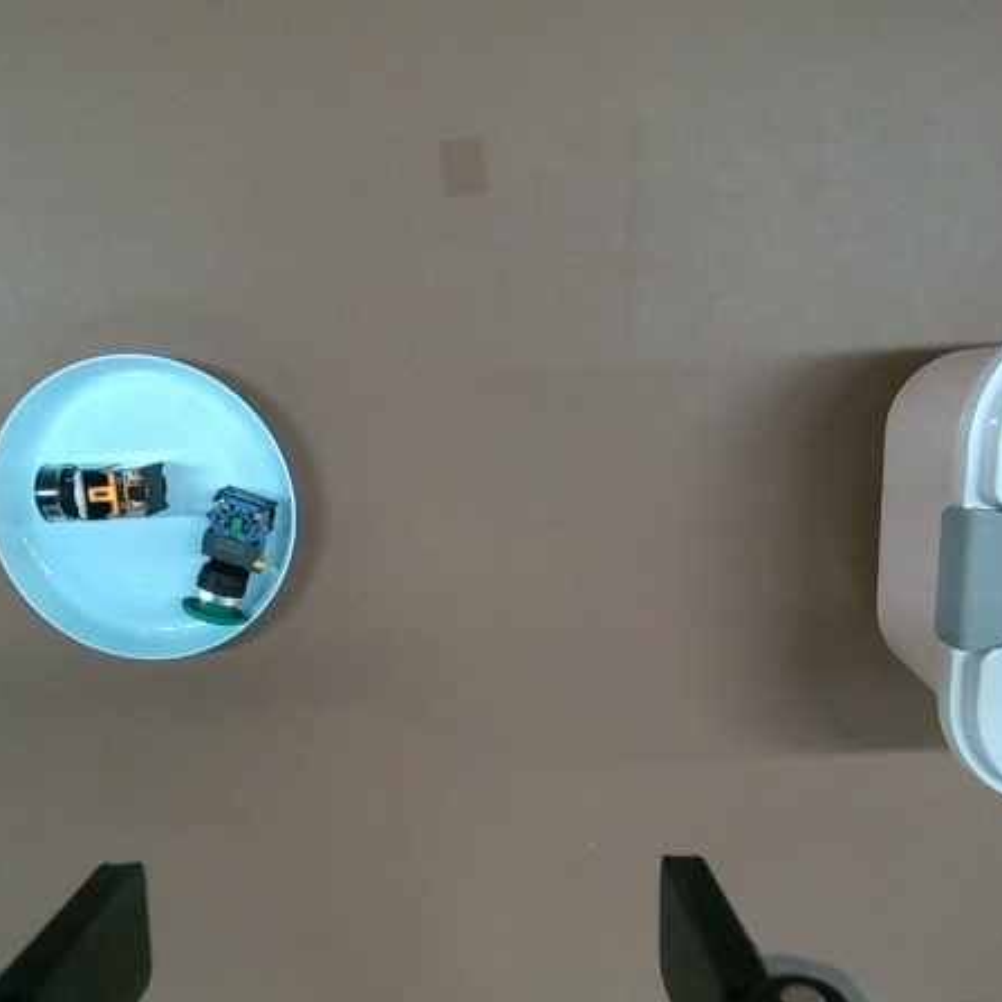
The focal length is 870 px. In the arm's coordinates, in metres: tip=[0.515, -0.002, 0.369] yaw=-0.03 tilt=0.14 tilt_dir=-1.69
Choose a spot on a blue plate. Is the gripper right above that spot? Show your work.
Blue plate: at (106, 581)
Where the gripper would land: (454, 508)
Error right in the image ≈ -0.218 m
Error up in the image ≈ -0.042 m
Image right, in the arm's axes = (cos(yaw), sin(yaw)) = (cos(-0.03), sin(-0.03)) = (1.000, -0.030)
Image up, in the arm's axes = (-sin(yaw), cos(yaw)) = (0.030, 1.000)
Move = error right * image right + error up * image up = -0.218 * (1.000, -0.030) + (-0.042) * (0.030, 1.000) = (-0.219, -0.035) m
New position = tip + move = (0.515, -0.002) + (-0.219, -0.035) = (0.296, -0.037) m
Length of the move = sqrt((-0.219)^2 + (-0.035)^2) = 0.222 m
Lined up (within 0.02 m)? 0.222 >= 0.02, so no
